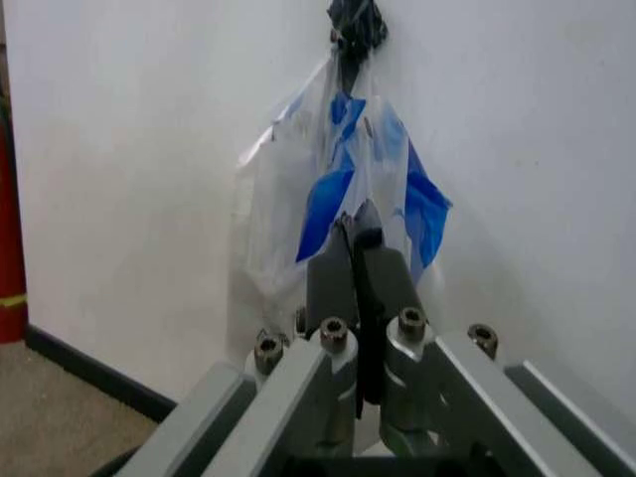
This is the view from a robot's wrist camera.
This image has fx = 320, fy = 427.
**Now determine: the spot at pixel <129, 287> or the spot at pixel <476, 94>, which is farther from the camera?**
The spot at pixel <129, 287>

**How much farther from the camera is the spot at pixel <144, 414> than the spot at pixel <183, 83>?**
0.135 metres

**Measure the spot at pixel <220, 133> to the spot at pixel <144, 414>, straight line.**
0.482 metres

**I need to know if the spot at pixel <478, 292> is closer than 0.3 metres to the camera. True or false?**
False

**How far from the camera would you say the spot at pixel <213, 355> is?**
0.595 metres

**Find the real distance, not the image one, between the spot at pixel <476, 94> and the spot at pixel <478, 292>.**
0.189 metres

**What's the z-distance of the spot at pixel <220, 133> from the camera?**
0.531 metres

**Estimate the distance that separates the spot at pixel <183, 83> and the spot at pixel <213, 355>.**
0.363 metres

